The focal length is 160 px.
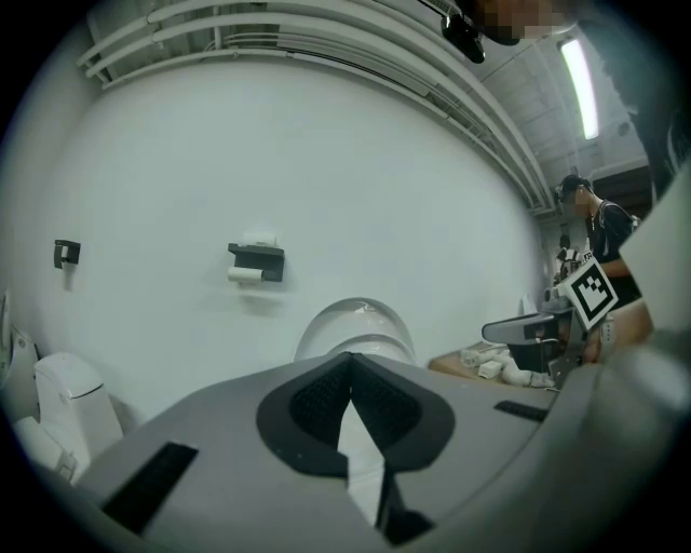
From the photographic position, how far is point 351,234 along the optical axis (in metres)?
0.637

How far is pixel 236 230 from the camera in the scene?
0.492 m

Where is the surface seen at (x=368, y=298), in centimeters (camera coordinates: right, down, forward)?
(5.4, 6.0, 42.3)

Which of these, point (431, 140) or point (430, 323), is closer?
point (430, 323)

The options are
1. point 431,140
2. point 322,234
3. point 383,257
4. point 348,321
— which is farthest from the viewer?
point 431,140

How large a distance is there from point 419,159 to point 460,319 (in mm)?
1000

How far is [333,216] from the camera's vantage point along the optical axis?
0.616 m

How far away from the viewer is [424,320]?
741 millimetres

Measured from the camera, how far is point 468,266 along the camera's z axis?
89.7cm

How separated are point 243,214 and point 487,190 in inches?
74.34

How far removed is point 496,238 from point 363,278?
1.338 metres

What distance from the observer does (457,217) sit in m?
0.896

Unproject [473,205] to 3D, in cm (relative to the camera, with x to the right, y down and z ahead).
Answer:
(94.3, -53.0, 99.7)

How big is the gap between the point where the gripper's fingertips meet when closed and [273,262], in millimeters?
491

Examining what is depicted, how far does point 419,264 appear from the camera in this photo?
74.7 cm

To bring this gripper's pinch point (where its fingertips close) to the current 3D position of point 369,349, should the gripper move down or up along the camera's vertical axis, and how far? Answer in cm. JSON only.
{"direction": "down", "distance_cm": 14.6}

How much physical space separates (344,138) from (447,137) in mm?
1061

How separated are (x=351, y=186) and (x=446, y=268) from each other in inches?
25.57

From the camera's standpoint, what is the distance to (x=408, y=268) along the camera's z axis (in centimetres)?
72.3

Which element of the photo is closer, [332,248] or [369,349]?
[369,349]

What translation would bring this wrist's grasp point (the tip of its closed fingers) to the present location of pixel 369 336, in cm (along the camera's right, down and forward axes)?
(5.1, 11.3, 32.0)

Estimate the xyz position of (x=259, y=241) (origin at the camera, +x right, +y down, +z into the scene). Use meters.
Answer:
(-0.271, -0.106, 0.459)

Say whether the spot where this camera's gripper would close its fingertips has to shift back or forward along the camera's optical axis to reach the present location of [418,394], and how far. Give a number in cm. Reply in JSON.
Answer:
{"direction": "back", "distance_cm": 5.5}

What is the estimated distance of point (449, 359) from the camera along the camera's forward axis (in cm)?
72.1

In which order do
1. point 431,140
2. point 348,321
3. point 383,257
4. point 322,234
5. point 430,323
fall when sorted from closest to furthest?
1. point 348,321
2. point 322,234
3. point 383,257
4. point 430,323
5. point 431,140

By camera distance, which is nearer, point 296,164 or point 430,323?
point 296,164

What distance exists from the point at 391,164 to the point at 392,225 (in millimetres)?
354
